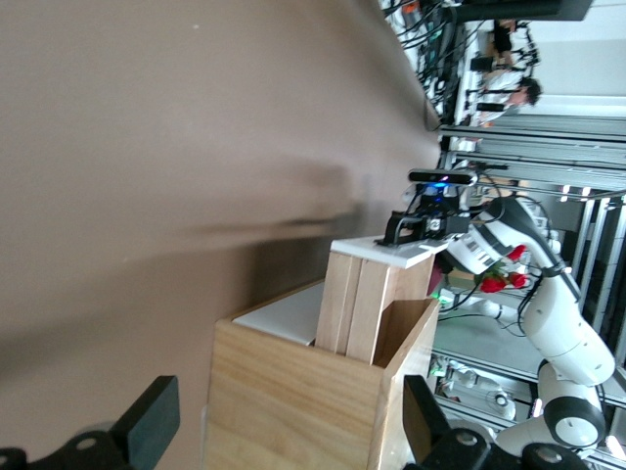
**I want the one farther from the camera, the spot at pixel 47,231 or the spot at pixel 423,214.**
spot at pixel 423,214

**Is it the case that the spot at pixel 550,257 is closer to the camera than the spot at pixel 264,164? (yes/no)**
No

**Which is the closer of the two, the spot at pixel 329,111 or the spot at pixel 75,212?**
spot at pixel 75,212

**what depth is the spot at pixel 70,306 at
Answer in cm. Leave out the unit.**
26.7

